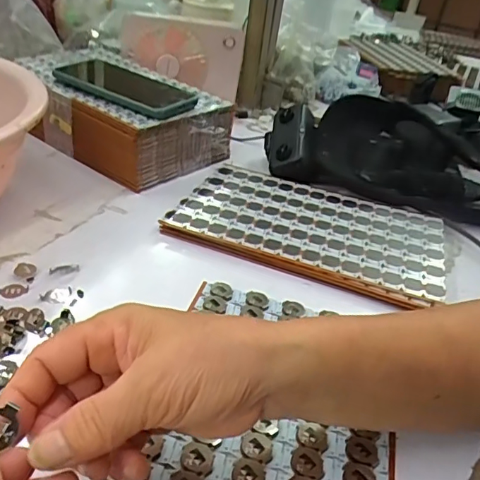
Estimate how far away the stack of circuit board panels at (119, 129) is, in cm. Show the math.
Edge pixels: (15, 60), (229, 152)
Physical size: about 28.7 cm
Size in the image = sqrt((229 - 15)^2 + (152 - 60)^2) = 233 px
Focal length: about 490 px
Depth = focal length * physical size / size in the image = 490 * 28.7 / 233 = 60.4 cm
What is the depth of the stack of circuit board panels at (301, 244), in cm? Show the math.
Edge pixels: (160, 219), (445, 295)
Physical size: about 29.6 cm
Size in the image = sqrt((445 - 160)^2 + (295 - 219)^2) = 295 px
Depth = focal length * physical size / size in the image = 490 * 29.6 / 295 = 49.2 cm
